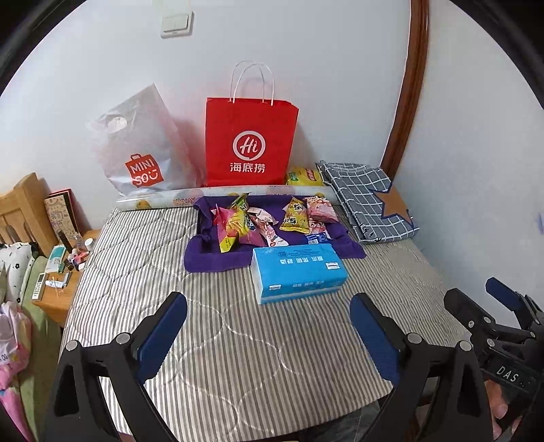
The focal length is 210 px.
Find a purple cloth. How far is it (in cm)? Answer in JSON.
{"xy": [203, 254], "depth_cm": 36.4}
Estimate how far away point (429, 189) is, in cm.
56.2
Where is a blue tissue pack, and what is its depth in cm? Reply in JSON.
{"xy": [291, 272], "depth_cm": 33.0}
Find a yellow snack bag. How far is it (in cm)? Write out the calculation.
Location: (295, 221)
Edges: (294, 231), (299, 200)
Size in the image = √((299 - 294)² + (231 - 200)²) = 31 px
True size ≈ 7.3 cm
Depth = focal length · true size / size in the image = 210 · 7.3 / 31 = 49.5 cm
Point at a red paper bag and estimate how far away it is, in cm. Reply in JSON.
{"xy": [250, 134], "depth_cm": 48.2}
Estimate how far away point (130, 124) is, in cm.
33.4
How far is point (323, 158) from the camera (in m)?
0.692
